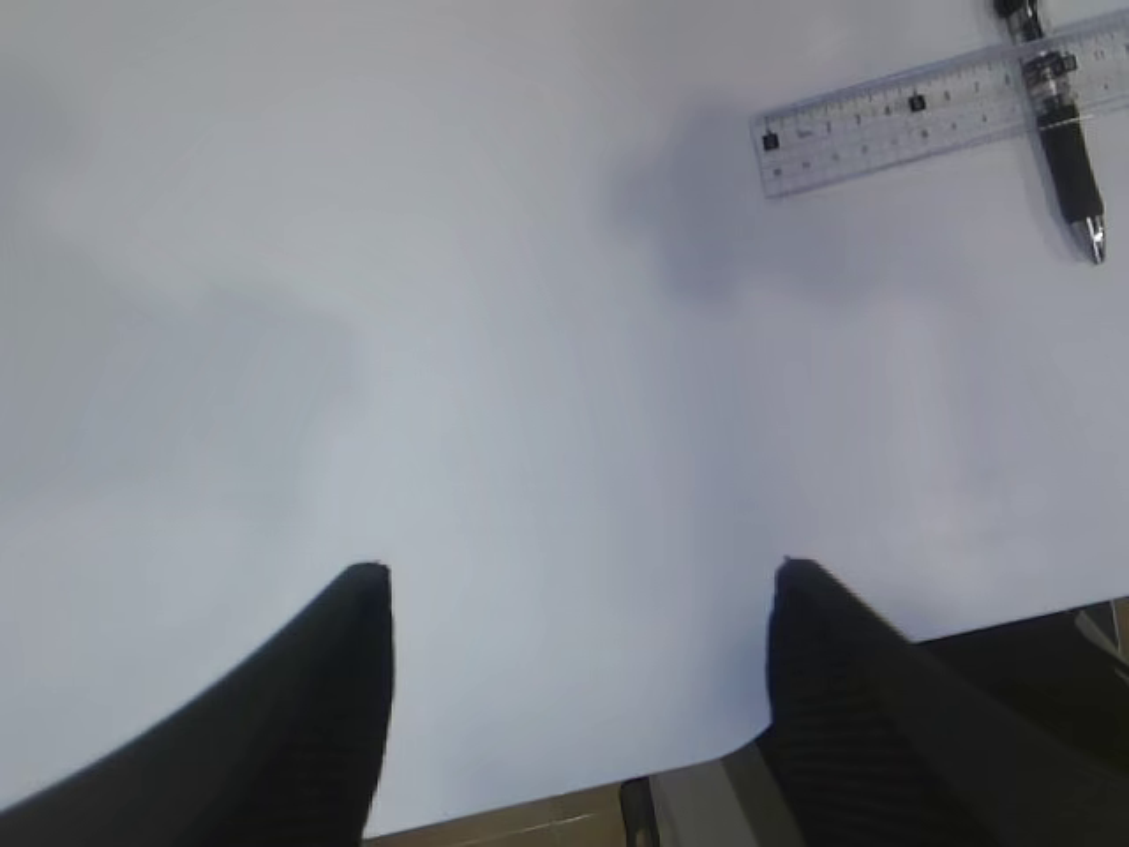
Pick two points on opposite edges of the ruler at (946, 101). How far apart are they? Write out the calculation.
Real size ≈ 3.0 cm
Endpoints: (936, 64), (960, 149)
Apparent size = √((960 - 936)² + (149 - 64)²) = 88 px
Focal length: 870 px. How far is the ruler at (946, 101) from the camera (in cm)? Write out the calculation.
Distance = focal length × real size / apparent size = 870 × 3.0 / 88 = 29.7 cm
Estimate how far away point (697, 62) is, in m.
0.304
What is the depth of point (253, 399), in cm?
30.7
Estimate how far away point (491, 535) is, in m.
0.308
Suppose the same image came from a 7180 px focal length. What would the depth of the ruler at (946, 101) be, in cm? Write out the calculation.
Distance = focal length × real size / apparent size = 7180 × 3.0 / 88 = 244.8 cm
